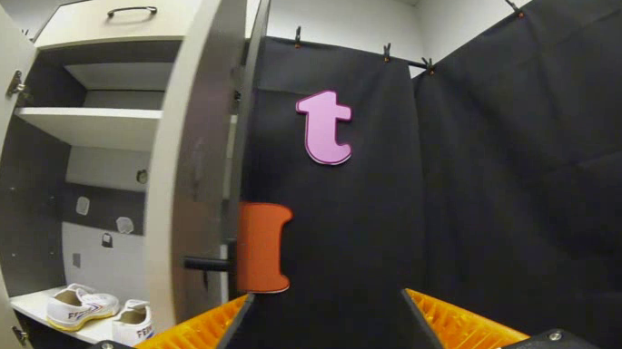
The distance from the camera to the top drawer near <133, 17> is 39.0 cm.
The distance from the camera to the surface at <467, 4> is 118.6 cm.
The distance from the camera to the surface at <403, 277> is 78.4 cm.
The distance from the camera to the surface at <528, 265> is 49.5 cm.
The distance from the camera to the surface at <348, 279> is 77.7 cm.
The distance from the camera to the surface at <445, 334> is 9.6 cm.
